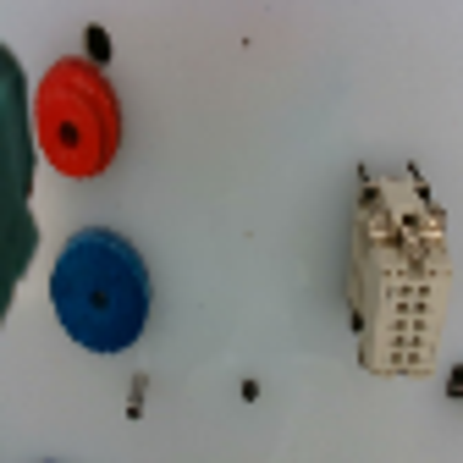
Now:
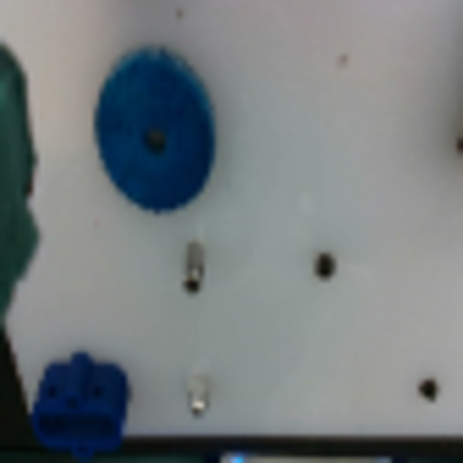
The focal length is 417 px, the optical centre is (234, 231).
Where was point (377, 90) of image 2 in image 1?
out of view
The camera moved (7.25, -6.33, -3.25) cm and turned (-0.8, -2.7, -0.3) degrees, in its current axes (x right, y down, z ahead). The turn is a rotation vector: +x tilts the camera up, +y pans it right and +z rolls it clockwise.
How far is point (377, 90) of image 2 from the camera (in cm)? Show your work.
Match in image 1: out of view, so can't triangulate
Depth ≈ 25.3 cm
